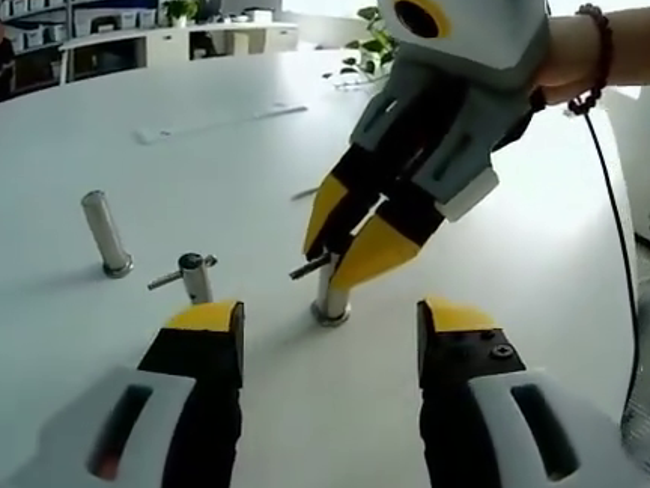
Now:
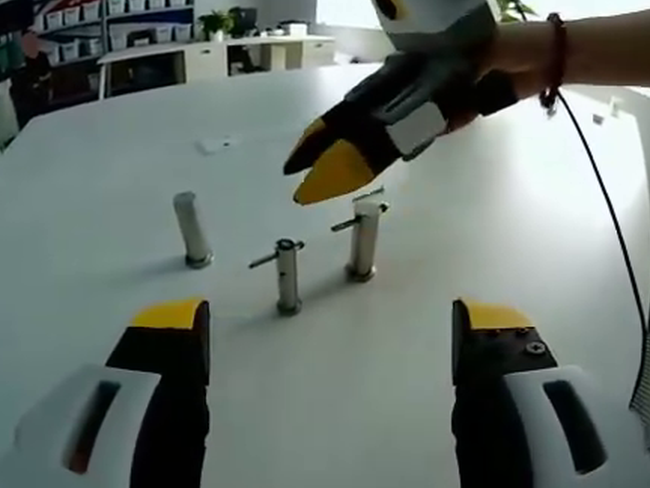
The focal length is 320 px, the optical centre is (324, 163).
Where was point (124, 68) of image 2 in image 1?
[87, 55]
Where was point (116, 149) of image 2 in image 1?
[56, 139]
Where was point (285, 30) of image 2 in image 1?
[249, 17]
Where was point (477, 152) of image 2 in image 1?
hidden
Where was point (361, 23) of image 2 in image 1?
[328, 11]
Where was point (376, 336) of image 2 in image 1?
[319, 368]
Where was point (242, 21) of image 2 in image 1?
[206, 7]
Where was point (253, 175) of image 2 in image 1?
[191, 167]
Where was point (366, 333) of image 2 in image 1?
[306, 364]
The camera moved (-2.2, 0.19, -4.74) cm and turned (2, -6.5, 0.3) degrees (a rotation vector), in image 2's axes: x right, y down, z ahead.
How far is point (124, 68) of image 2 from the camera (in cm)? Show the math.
Same point in image 1: (87, 55)
Lens distortion: too large to triangulate
Depth by eye ≈ 393.4 cm
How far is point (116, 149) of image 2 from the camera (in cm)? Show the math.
Same point in image 1: (56, 139)
Lens distortion: too large to triangulate
Depth by eye ≈ 47.4 cm
